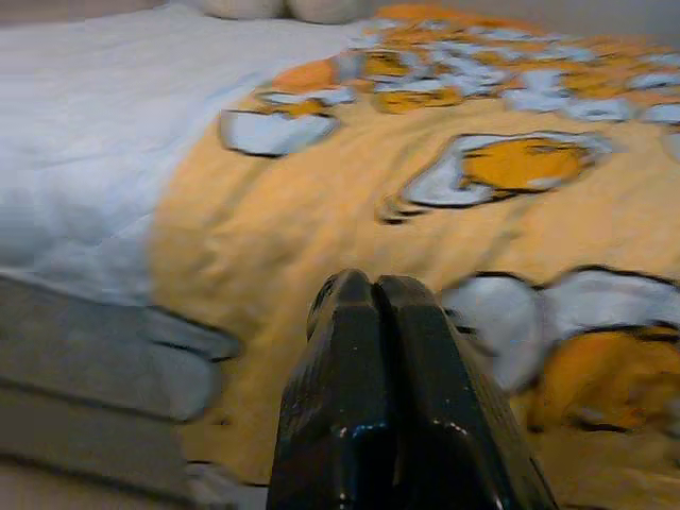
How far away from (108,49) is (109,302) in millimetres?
632

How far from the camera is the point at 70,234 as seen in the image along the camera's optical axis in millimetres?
441

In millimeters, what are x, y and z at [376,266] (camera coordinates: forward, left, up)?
(367, -30, -14)

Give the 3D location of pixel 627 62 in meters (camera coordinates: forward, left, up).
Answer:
(0.893, -0.594, 0.390)

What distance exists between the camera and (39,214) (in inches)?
17.57

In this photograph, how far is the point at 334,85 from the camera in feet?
2.093

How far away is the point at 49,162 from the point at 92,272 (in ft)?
0.460

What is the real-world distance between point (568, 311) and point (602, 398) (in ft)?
0.270

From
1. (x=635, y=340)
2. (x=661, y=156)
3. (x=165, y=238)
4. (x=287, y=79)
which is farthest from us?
(x=287, y=79)

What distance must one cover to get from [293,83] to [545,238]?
43.1 centimetres

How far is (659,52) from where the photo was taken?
965 mm

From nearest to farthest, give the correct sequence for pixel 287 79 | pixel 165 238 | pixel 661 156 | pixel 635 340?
1. pixel 635 340
2. pixel 165 238
3. pixel 661 156
4. pixel 287 79

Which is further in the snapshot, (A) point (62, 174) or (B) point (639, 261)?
(A) point (62, 174)

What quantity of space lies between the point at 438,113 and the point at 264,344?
36.1cm

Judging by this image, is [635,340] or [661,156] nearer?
[635,340]

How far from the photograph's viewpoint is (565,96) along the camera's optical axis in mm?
654

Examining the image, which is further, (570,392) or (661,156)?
(661,156)

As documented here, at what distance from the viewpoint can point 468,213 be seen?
1.266 feet

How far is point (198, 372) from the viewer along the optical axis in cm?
44.8

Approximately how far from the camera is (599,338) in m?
0.349

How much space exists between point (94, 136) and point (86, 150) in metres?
0.033

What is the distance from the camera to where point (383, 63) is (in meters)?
0.727

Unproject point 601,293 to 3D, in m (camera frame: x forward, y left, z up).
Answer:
(0.353, -0.214, -0.036)
